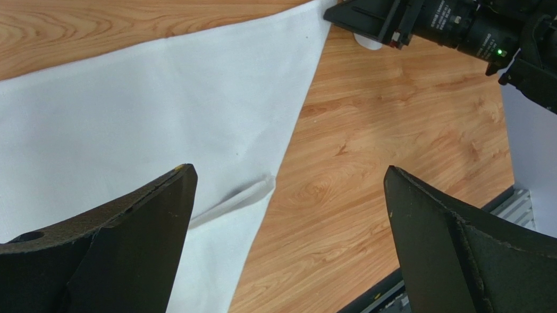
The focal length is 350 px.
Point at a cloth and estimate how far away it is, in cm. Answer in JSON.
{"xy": [65, 134], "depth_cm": 28.6}
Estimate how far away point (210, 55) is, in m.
0.365
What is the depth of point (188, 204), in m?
0.139
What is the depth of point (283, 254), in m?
0.407
